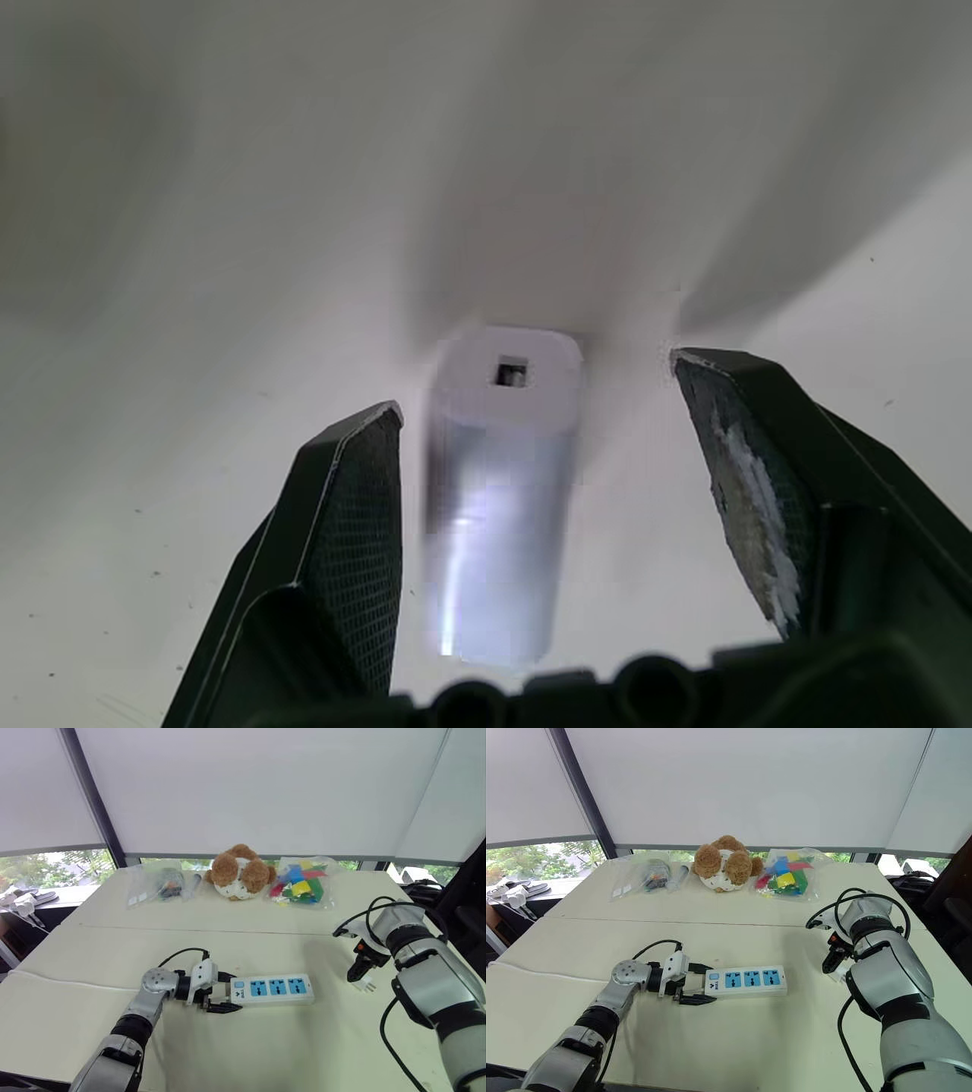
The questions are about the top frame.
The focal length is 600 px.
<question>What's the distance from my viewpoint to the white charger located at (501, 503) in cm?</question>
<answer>9.3 cm or so.</answer>
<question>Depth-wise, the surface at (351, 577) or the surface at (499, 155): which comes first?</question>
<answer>The surface at (351, 577) is nearer the lens.</answer>
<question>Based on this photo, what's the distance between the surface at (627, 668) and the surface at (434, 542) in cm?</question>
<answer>The distance is about 4.7 cm.</answer>
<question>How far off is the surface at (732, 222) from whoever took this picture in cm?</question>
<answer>Estimated at 9.8 cm.</answer>
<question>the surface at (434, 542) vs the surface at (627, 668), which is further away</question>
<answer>The surface at (434, 542) is farther.</answer>
